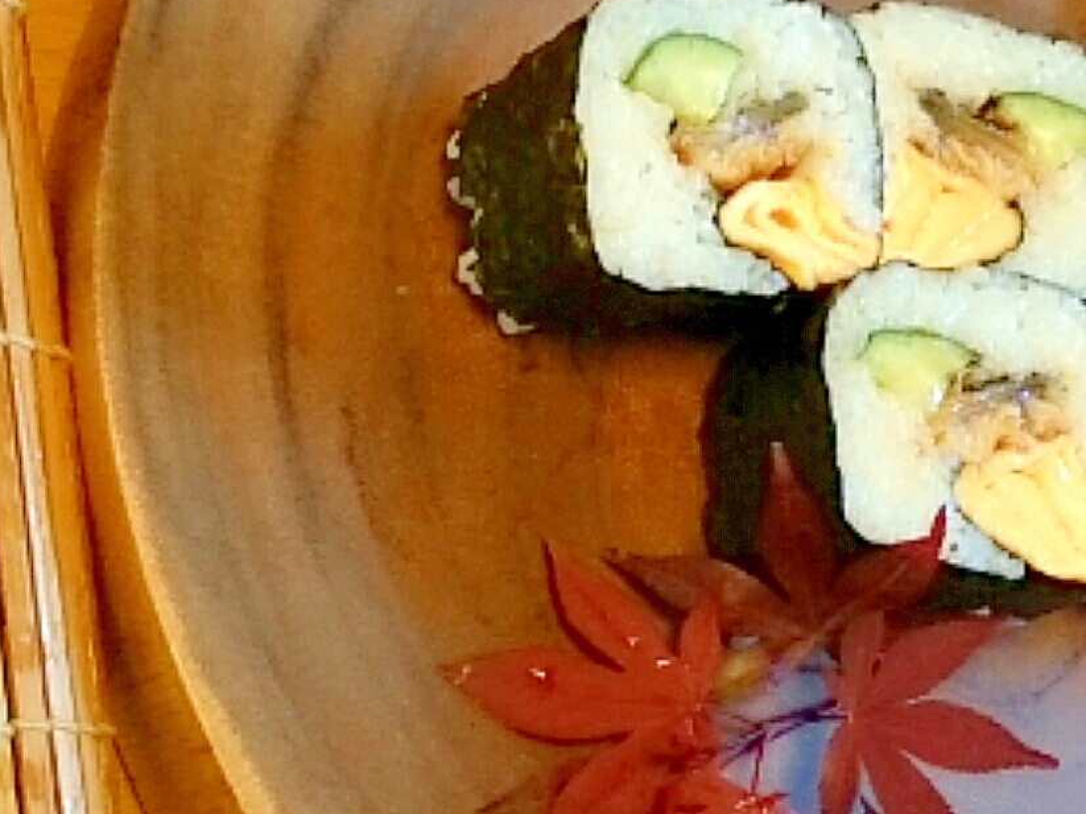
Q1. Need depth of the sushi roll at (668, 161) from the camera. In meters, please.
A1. approximately 0.529 meters

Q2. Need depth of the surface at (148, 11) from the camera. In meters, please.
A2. approximately 0.504 meters

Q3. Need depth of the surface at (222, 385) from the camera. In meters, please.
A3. approximately 0.498 meters

